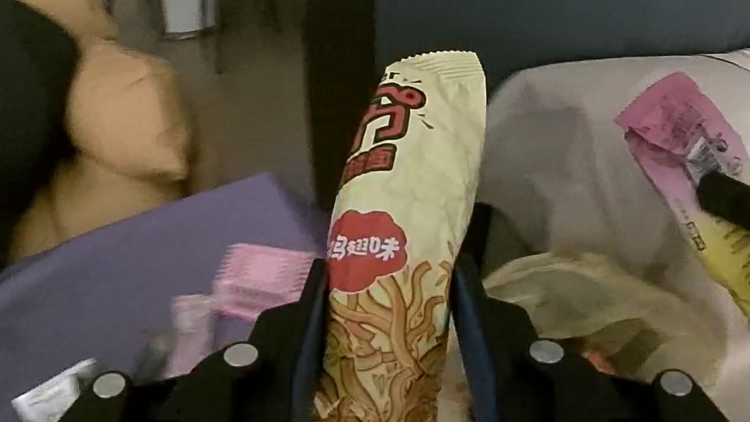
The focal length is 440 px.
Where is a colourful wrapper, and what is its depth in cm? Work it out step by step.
Location: (402, 208)
Edges: (328, 278), (447, 293)
Apparent span = sqrt((447 - 328)^2 + (293 - 278)^2) = 120 px
True span ≈ 3.0 cm
Distance = focal length * true span / apparent span = 440 * 3.0 / 120 = 11.0 cm
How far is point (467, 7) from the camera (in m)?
0.43
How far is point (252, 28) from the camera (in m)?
2.60
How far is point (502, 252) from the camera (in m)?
0.57
